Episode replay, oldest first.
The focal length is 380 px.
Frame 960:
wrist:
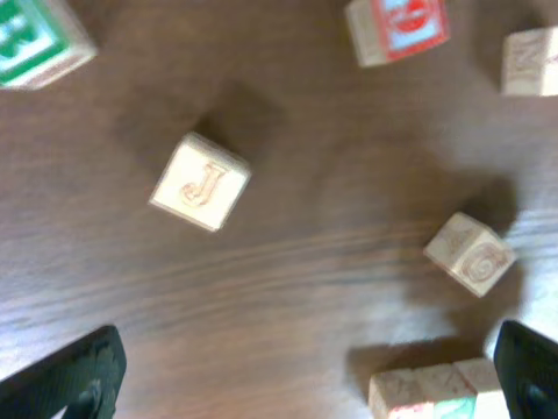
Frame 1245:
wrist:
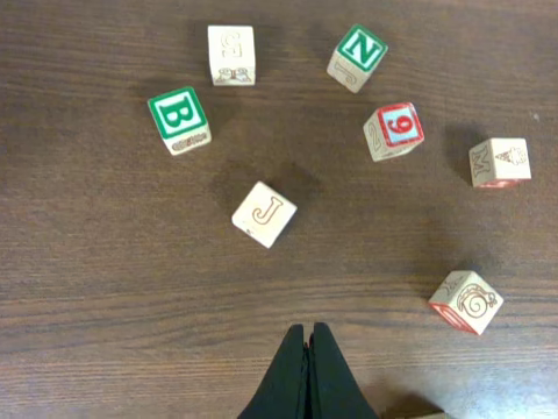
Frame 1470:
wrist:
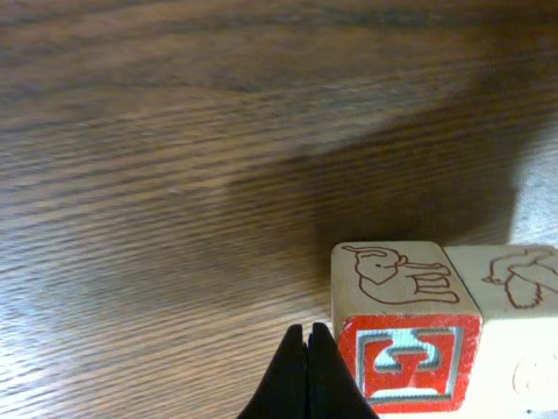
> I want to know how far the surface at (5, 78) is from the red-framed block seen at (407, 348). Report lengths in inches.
The distance from the surface at (5, 78) to the red-framed block seen at (407, 348) is 3.7 inches.
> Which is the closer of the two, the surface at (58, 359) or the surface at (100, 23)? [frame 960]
Of the surface at (58, 359) and the surface at (100, 23), the camera is closer to the surface at (58, 359).
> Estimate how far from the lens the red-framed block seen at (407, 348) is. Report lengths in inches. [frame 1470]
The red-framed block seen at (407, 348) sits 3.1 inches from the camera.
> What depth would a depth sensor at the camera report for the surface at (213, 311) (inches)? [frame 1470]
Measured from the camera, the surface at (213, 311) is 4.1 inches away.
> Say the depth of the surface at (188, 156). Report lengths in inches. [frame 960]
The camera is separated from the surface at (188, 156) by 6.2 inches.
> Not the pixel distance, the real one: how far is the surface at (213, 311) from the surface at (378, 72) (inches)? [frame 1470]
From the surface at (213, 311) to the surface at (378, 72) it is 2.9 inches.
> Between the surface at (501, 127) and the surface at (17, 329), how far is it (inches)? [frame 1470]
The distance of the surface at (17, 329) from the surface at (501, 127) is about 5.3 inches.
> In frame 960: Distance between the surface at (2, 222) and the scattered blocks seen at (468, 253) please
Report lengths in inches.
The 3D distance between the surface at (2, 222) and the scattered blocks seen at (468, 253) comes to 9.1 inches.
